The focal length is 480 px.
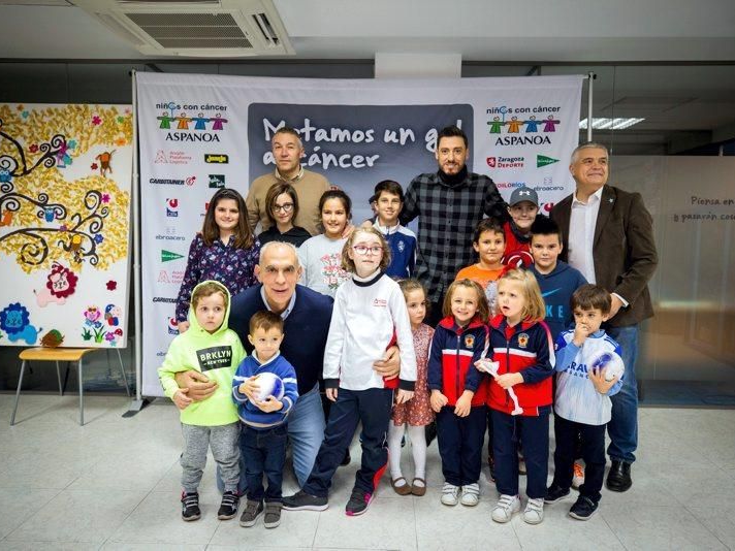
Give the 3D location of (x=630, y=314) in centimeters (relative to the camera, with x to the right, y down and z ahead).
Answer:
(153, 23, 282)

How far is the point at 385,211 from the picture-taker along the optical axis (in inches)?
116

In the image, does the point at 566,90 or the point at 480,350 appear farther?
the point at 566,90

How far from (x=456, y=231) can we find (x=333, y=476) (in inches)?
65.8

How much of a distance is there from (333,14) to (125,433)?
3346 millimetres

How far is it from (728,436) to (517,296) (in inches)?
97.0

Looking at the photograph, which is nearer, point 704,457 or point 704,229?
point 704,457

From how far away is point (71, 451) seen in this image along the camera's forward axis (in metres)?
3.19

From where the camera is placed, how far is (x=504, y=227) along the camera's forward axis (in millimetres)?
2911

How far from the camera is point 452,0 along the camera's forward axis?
3.33 meters

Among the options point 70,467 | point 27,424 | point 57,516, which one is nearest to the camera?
point 57,516

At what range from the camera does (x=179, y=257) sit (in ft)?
12.8

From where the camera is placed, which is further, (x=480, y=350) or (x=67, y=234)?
(x=67, y=234)

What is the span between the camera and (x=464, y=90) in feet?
12.4

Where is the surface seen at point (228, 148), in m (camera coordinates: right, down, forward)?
(-1.11, -1.02, 3.88)

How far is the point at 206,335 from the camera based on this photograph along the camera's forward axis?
8.01 feet

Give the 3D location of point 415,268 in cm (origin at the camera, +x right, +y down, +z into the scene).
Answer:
(31, -4, 307)

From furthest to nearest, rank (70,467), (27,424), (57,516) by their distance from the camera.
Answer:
(27,424), (70,467), (57,516)

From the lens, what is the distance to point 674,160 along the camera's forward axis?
4.02m

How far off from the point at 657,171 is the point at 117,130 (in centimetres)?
445

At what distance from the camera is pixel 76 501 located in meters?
2.59

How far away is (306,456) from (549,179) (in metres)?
2.72

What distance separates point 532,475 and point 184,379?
179 centimetres
